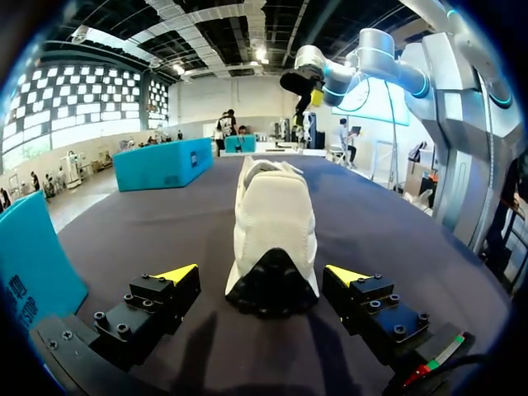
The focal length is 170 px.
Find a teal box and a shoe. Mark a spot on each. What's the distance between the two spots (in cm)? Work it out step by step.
Teal box: at (244, 143), depth ~ 160.0 cm
Shoe: at (272, 282), depth ~ 11.7 cm
Offset across the image ~ 63.9 cm
Depth offset = 160.0 - 11.7 = 148.3 cm
Distance = sqrt(offset across the image**2 + depth offset**2) = sqrt(63.9**2 + 148.3**2) = 161.5 cm
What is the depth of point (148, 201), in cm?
39.2
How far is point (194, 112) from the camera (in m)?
6.019
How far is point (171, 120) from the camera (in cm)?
602.2
